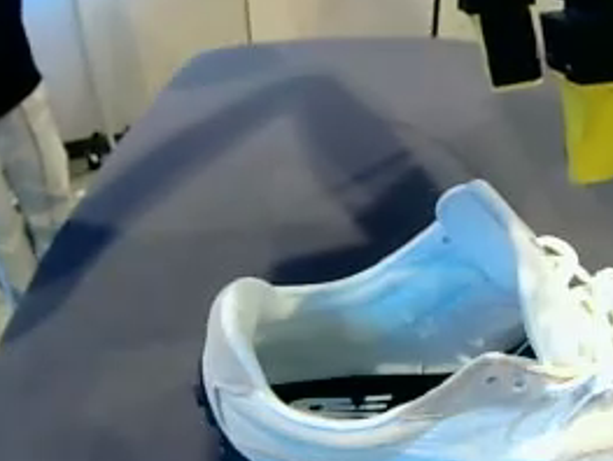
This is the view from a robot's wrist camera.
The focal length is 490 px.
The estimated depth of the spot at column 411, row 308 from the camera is 24.6 cm.
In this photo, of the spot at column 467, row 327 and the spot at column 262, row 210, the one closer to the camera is the spot at column 467, row 327.
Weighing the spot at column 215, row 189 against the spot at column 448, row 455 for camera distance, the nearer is the spot at column 448, row 455.
